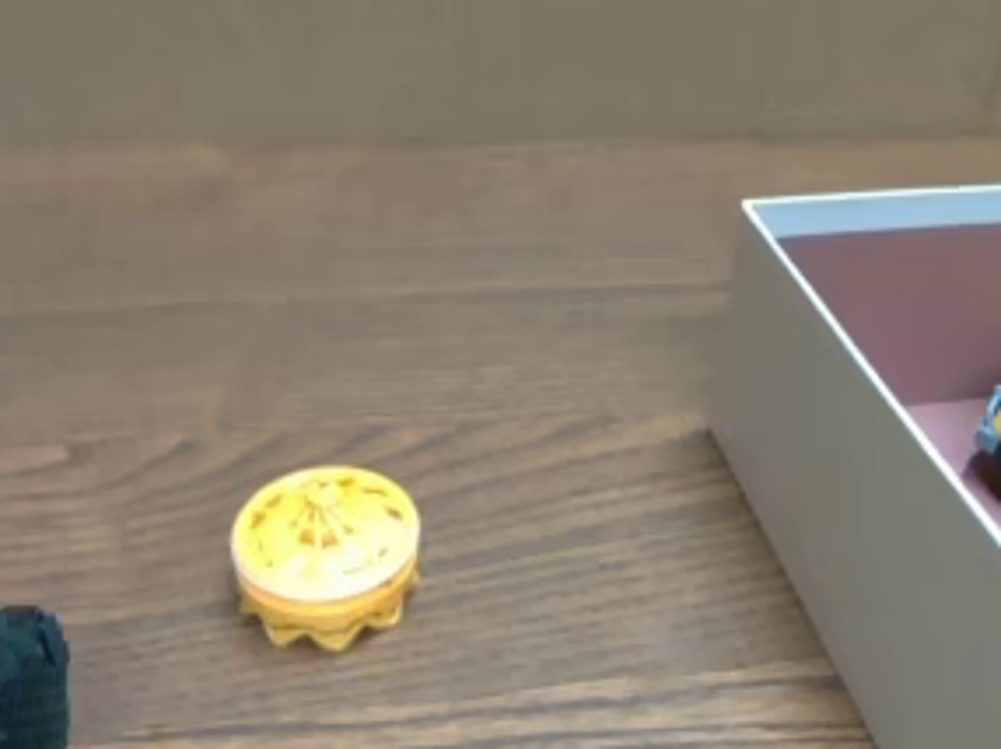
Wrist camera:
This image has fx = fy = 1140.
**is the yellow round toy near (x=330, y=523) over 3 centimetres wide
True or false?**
true

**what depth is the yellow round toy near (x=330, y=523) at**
0.318 metres

